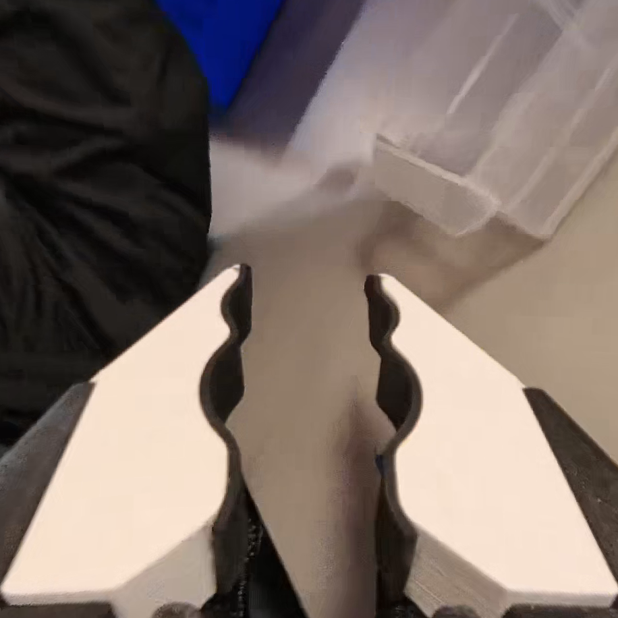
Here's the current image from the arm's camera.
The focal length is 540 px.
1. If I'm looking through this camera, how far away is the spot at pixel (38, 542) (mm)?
Maybe 67 millimetres.
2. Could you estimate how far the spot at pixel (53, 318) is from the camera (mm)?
Close to 318 millimetres.
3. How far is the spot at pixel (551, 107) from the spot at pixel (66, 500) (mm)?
My estimate is 138 millimetres.
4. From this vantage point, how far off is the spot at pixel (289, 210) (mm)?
Around 305 millimetres.
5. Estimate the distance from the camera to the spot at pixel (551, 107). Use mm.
Approximately 139 millimetres.
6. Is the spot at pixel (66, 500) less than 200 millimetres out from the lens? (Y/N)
Y
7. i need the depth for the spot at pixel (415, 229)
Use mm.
212 millimetres from the camera.
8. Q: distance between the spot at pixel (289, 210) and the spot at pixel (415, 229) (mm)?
It's about 109 millimetres.
